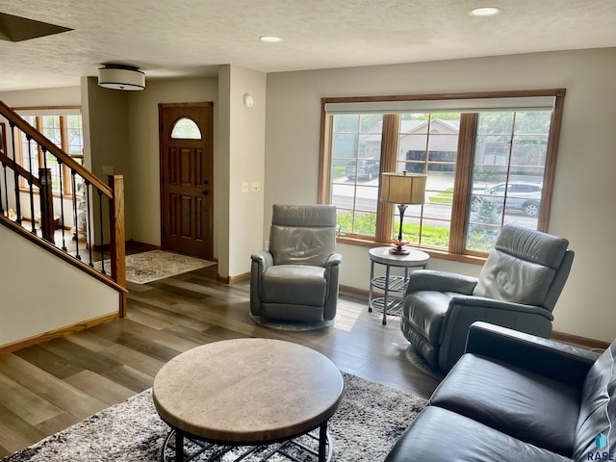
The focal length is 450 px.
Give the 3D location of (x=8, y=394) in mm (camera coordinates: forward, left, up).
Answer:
(2711, 1817, -989)

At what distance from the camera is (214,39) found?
3.59m

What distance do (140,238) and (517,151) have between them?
5.30 metres

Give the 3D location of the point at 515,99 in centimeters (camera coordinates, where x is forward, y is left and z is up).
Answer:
(380, -176, 112)

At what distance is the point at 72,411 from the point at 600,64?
4396 millimetres

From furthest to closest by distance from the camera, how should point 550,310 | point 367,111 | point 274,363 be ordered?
point 367,111 → point 550,310 → point 274,363

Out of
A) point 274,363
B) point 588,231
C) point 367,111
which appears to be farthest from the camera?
point 367,111

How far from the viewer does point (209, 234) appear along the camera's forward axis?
19.7 ft

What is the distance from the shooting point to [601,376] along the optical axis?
193cm

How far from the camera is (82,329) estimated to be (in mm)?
3682

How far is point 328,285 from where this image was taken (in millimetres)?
3881

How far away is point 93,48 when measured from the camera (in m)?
4.09

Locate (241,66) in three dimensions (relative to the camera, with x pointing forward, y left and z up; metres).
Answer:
(4.79, 0.72, 1.76)

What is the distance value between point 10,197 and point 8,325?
6943mm

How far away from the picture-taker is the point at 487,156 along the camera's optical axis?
4.10 metres

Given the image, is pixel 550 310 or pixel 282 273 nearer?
pixel 550 310

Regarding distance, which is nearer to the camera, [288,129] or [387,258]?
[387,258]

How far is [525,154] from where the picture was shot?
3.92 metres

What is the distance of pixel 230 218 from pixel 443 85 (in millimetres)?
2555

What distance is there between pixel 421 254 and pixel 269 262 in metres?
1.39

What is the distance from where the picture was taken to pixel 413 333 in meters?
3.35

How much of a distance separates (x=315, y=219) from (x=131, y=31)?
226 cm

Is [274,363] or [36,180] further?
[36,180]
